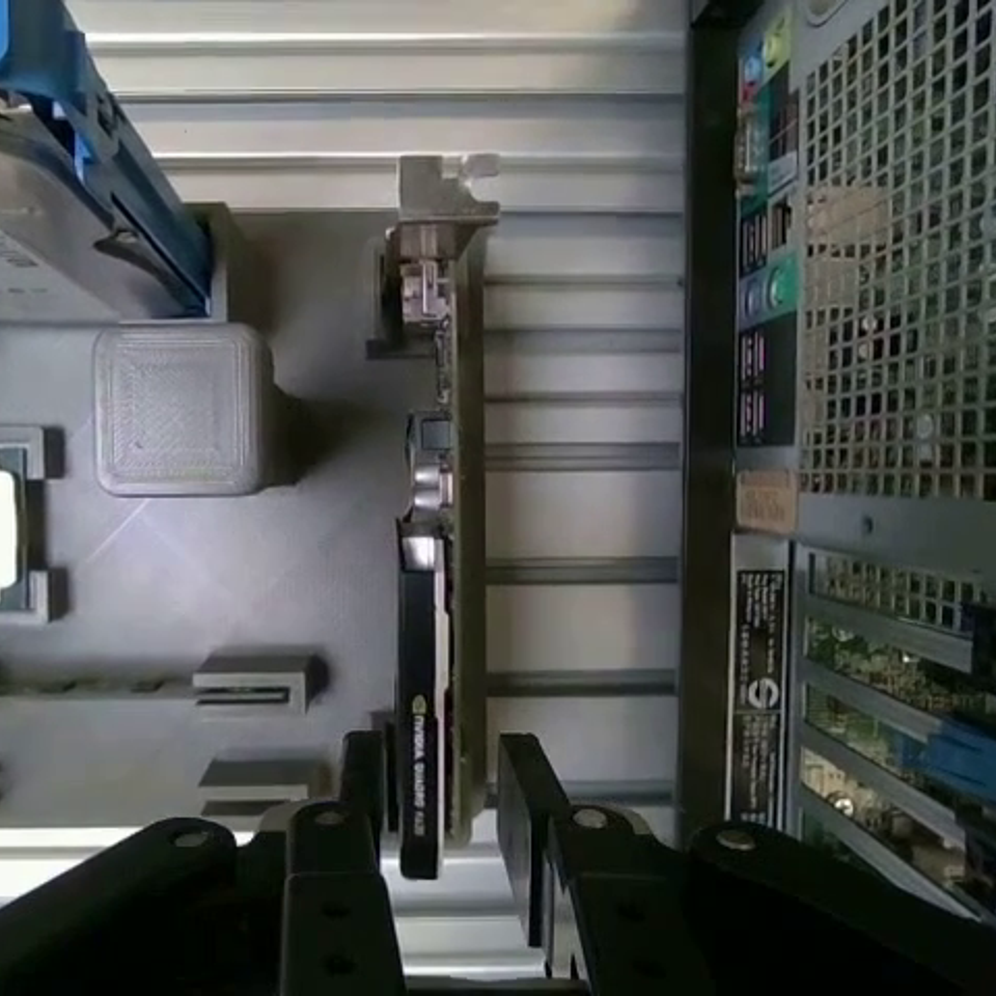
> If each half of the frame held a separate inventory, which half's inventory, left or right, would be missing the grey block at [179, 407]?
Right.
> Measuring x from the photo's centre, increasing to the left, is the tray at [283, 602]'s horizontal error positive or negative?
Positive.
